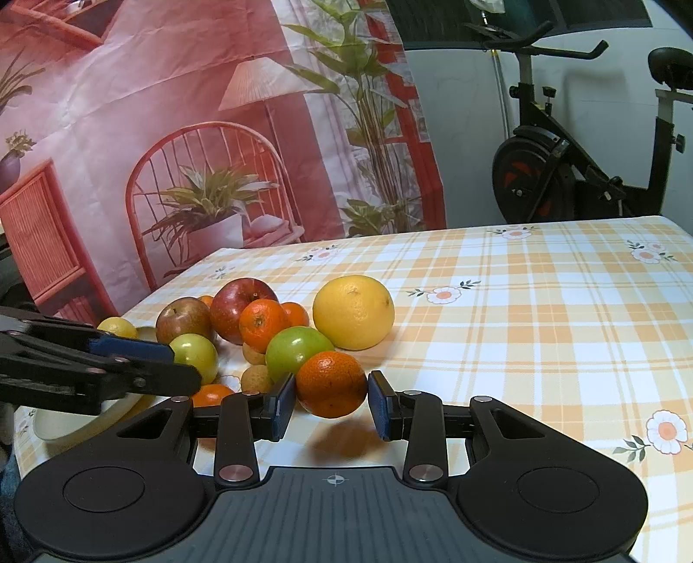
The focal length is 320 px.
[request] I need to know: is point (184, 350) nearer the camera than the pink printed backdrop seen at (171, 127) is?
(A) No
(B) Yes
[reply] B
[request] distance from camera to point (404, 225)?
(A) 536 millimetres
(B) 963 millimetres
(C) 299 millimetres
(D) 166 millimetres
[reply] B
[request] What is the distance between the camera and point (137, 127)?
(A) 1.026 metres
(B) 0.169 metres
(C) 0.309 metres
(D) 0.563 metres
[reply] D
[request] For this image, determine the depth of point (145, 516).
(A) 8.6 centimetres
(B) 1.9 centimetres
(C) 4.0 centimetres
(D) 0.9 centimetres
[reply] C
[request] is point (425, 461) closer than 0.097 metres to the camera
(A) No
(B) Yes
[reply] B
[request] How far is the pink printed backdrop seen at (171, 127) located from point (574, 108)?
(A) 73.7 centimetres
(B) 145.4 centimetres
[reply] B
